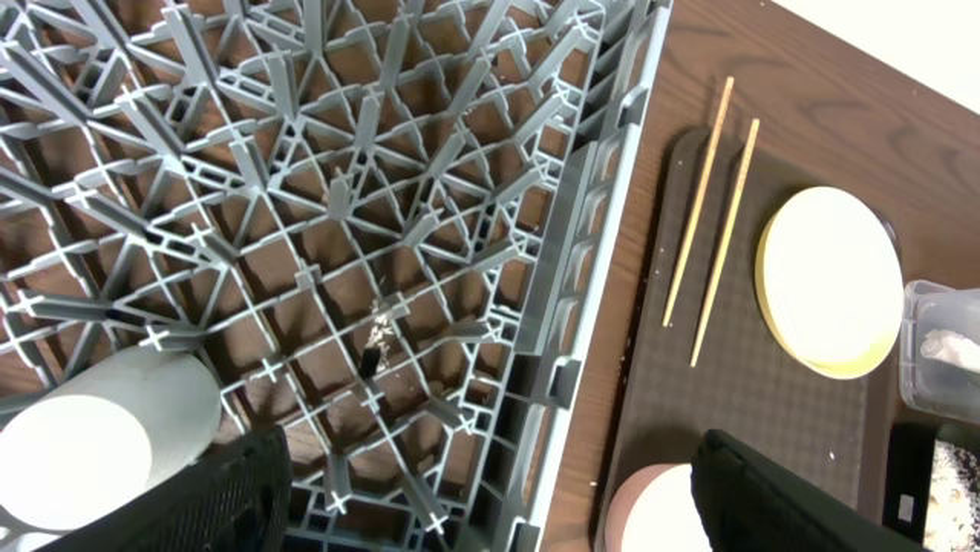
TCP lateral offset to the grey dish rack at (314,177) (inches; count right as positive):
-5
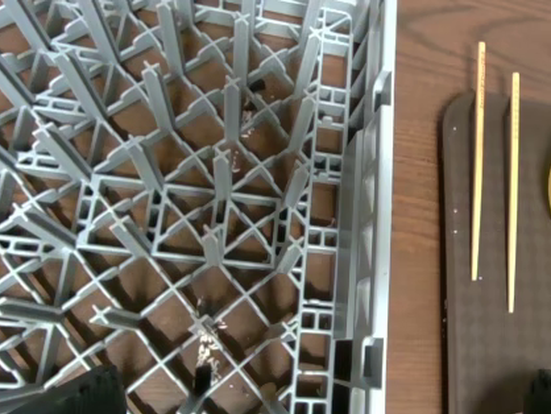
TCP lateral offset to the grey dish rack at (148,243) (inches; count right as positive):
-5
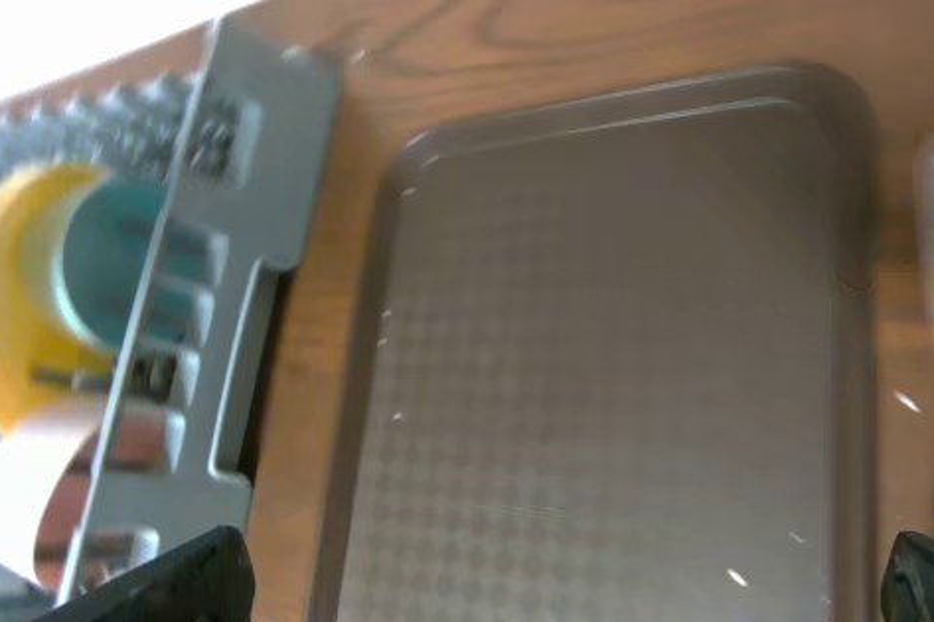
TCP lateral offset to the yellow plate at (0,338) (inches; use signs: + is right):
-13
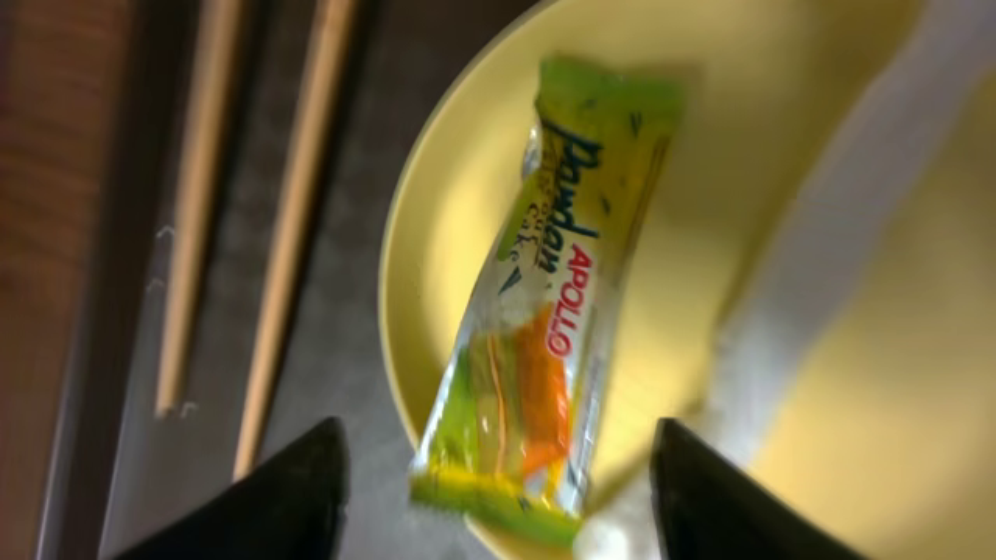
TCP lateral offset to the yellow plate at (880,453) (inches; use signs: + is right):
4
